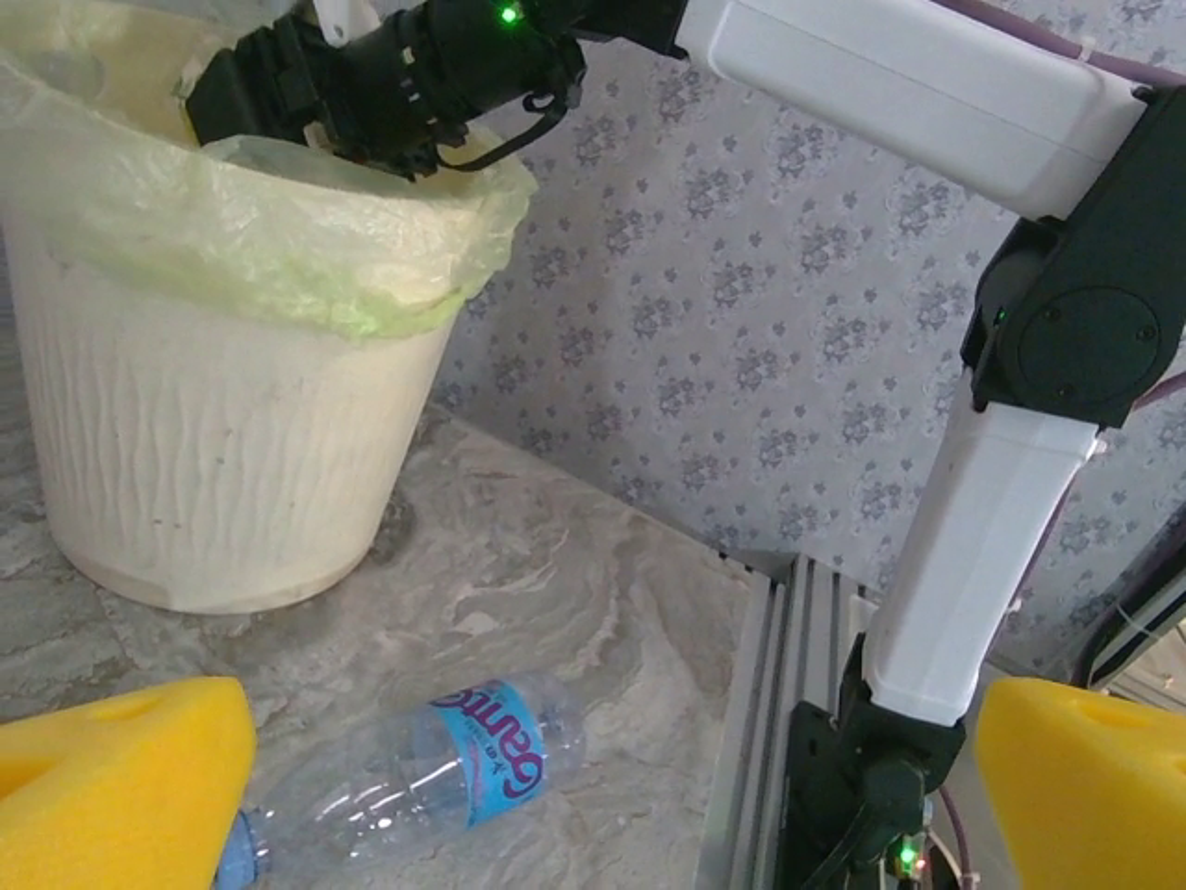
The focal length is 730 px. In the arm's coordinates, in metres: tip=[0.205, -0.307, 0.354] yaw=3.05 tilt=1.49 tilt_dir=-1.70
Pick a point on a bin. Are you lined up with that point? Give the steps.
Bin: at (236, 306)
Going straight down, the gripper lands: below the picture
Gap right in the picture ≈ -0.146 m
Gap up in the picture ≈ 0.245 m
Picture right, in the arm's axes = (cos(yaw), sin(yaw)) = (cos(3.05), sin(3.05)) = (-0.996, 0.091)
Picture up, in the arm's axes = (-sin(yaw), cos(yaw)) = (-0.091, -0.996)
Move = gap right * picture right + gap up * picture up = -0.146 * (-0.996, 0.091) + 0.245 * (-0.091, -0.996) = (0.123, -0.257) m
New position = tip + move = (0.205, -0.307) + (0.123, -0.257) = (0.328, -0.564) m
Length of the move = sqrt(0.123^2 + (-0.257)^2) = 0.285 m
Lined up (within 0.02 m)? 0.285 >= 0.02, so no
